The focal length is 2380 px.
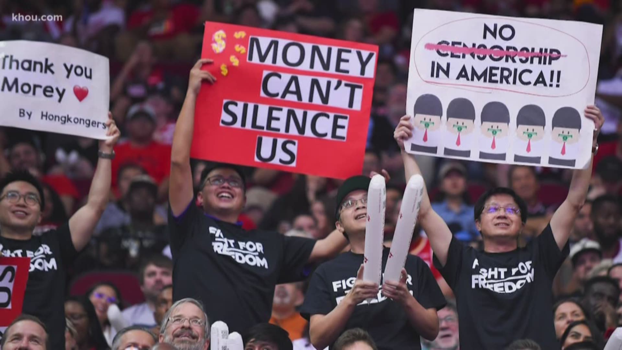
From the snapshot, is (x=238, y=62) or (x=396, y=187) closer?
(x=238, y=62)

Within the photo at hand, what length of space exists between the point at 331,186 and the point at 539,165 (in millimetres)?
8179

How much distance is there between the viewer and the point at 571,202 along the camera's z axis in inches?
565

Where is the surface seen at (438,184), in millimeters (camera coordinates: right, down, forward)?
(1211, 94, 22672)

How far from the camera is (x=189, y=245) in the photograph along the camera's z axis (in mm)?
15266

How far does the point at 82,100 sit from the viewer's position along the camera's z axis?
54.0 ft

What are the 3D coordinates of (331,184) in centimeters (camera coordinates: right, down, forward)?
(19, 9, 2289)

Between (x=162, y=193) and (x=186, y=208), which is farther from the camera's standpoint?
(x=162, y=193)

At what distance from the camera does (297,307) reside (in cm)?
1873

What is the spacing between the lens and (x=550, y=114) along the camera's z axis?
14.8 m

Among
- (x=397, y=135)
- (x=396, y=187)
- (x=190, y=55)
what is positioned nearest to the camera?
(x=397, y=135)

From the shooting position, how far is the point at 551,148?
14.8 meters

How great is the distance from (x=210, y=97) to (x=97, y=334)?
211cm

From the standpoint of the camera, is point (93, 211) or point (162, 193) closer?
point (93, 211)

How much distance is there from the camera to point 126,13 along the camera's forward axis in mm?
29109

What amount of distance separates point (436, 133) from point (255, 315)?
5.39 feet

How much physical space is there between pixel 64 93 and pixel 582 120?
382cm

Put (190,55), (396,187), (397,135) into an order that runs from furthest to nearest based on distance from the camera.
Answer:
1. (190,55)
2. (396,187)
3. (397,135)

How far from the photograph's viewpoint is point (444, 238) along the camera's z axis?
14.5 meters

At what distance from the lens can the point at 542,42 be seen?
15.1m

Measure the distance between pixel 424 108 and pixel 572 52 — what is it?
40.1 inches

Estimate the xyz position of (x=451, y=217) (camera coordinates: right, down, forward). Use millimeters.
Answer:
(1232, 374, 20922)

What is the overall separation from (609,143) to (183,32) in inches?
246
